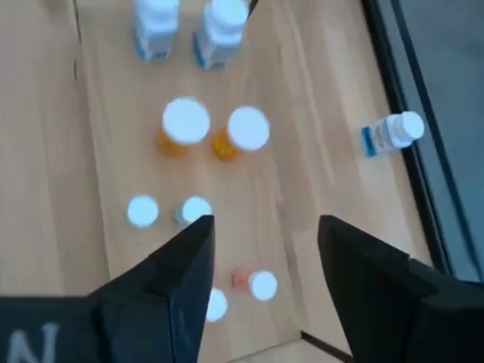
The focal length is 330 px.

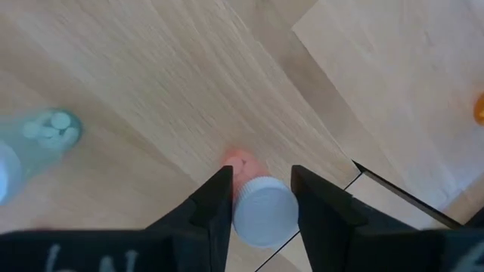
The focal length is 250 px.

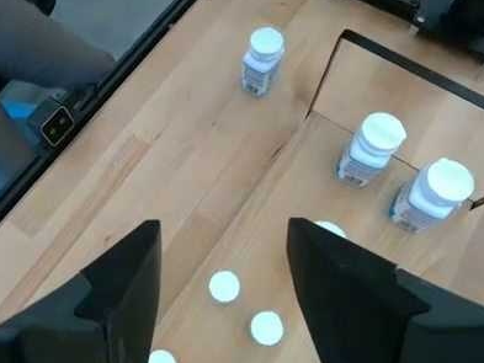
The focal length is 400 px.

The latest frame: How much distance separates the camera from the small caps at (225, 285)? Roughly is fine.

about 14 inches

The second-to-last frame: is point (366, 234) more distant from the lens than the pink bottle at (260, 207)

no

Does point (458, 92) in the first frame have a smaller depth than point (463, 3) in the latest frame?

no

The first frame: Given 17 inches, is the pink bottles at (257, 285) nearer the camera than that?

yes

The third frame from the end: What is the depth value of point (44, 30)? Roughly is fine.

about 15 inches

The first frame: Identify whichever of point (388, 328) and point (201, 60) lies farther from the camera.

point (201, 60)

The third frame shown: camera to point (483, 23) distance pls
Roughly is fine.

about 21 inches

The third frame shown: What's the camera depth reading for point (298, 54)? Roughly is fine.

about 23 inches

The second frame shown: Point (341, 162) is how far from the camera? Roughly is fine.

about 7 inches

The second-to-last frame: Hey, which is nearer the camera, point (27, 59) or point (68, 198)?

point (27, 59)

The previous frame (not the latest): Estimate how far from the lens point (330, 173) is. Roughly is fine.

about 7 inches

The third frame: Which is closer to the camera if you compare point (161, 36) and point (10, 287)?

point (10, 287)

